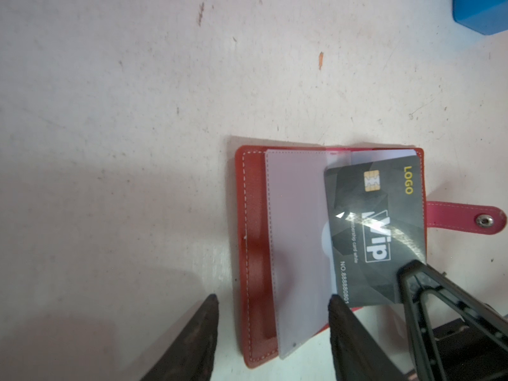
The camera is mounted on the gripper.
**If the robot was trying to centre the red cover at (454,216), did its aim overshoot to the right?**
no

**If the gripper visits the black VIP card at (374,192) and then comes home, is the outward part of the trip rightward as seen from the wrist camera?**
yes

**If this image were rotated 180 degrees, which side of the black VIP card at (374,192) would the gripper be on, right or left?**
right

